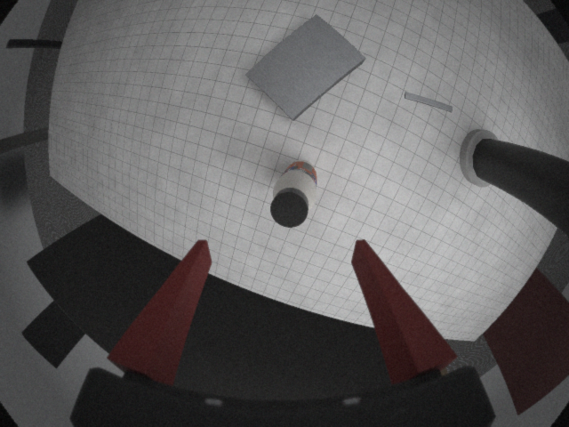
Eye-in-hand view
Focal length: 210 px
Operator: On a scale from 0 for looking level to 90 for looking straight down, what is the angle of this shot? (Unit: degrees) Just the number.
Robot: 66
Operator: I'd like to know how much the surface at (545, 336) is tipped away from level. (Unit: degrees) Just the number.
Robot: 90
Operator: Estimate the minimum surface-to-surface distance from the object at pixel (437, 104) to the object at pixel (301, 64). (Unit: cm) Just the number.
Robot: 6.8
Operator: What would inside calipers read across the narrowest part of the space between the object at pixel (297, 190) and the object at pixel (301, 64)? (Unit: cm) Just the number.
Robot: 5.3
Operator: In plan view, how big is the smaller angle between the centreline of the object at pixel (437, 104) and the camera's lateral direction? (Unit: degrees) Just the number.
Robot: 3
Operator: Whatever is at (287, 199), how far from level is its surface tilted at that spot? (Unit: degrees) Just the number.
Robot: 0
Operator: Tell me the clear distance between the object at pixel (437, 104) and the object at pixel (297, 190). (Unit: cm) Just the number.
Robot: 16.1
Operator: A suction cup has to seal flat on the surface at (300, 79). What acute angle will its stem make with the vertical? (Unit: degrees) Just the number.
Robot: 0
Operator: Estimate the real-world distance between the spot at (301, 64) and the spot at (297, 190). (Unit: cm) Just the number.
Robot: 16.4
